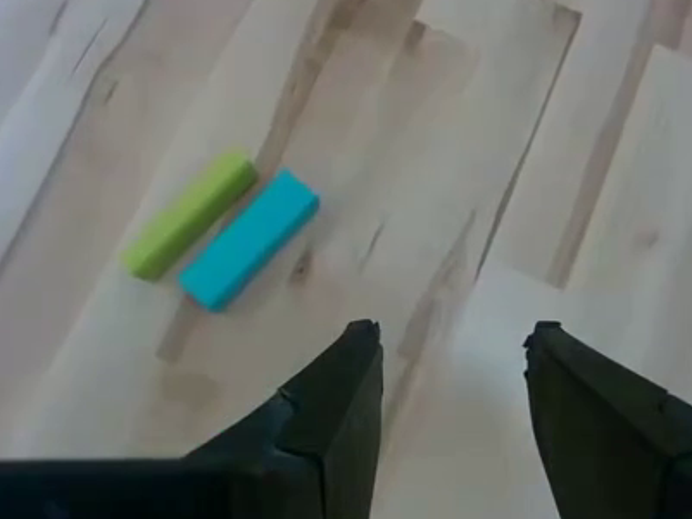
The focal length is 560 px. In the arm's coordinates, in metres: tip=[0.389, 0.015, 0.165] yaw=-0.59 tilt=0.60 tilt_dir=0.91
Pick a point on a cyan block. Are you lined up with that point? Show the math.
Cyan block: at (259, 231)
Spot straight below the gripper: (410, 371)
Offset right in the image: about -0.075 m
Offset up in the image: about 0.067 m
Image right, in the arm's axes = (cos(yaw), sin(yaw)) = (cos(-0.59), sin(-0.59)) = (0.831, -0.556)
Image up, in the arm's axes = (-sin(yaw), cos(yaw)) = (0.556, 0.831)
Move = offset right * image right + offset up * image up = -0.075 * (0.831, -0.556) + 0.067 * (0.556, 0.831) = (-0.025, 0.097) m
Goal = tip + move = (0.389, 0.015) + (-0.025, 0.097) = (0.364, 0.112) m
Length of the move = sqrt((-0.025)^2 + 0.097^2) = 0.100 m
Lined up (within 0.02 m)? 0.100 >= 0.02, so no
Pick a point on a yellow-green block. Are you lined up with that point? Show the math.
Yellow-green block: at (180, 225)
Spot straight below the gripper: (410, 371)
Offset right in the image: about -0.113 m
Offset up in the image: about 0.070 m
Image right, in the arm's axes = (cos(yaw), sin(yaw)) = (cos(-0.59), sin(-0.59)) = (0.831, -0.556)
Image up, in the arm's axes = (-sin(yaw), cos(yaw)) = (0.556, 0.831)
Move = offset right * image right + offset up * image up = -0.113 * (0.831, -0.556) + 0.070 * (0.556, 0.831) = (-0.055, 0.121) m
Goal = tip + move = (0.389, 0.015) + (-0.055, 0.121) = (0.334, 0.136) m
Length of the move = sqrt((-0.055)^2 + 0.121^2) = 0.133 m
Lined up (within 0.02 m)? 0.133 >= 0.02, so no
